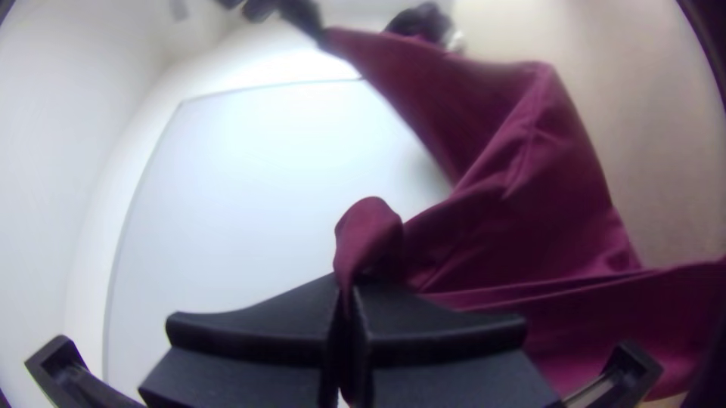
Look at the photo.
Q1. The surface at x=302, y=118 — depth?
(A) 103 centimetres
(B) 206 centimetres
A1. (A)

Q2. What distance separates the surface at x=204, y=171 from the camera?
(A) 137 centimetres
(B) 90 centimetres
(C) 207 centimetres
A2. (B)

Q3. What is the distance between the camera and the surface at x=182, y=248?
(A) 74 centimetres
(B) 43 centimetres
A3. (A)

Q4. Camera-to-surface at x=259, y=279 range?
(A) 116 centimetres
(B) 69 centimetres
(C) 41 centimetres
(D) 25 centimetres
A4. (B)

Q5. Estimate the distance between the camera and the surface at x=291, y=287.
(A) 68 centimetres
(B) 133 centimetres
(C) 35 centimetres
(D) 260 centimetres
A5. (A)

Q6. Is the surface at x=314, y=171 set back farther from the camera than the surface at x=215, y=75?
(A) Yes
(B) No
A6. (B)

